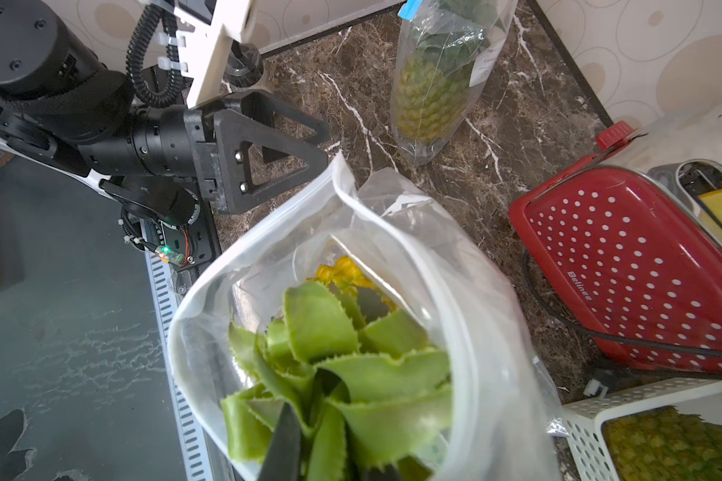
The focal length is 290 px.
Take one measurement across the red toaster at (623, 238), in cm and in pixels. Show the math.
Physical size ≈ 30.1 cm
Opposite edges: (623, 122), (623, 364)
Size in pixels = 364 − 122 = 242 px
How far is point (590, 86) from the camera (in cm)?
53.9
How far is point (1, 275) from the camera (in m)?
0.51
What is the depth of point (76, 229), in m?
0.52
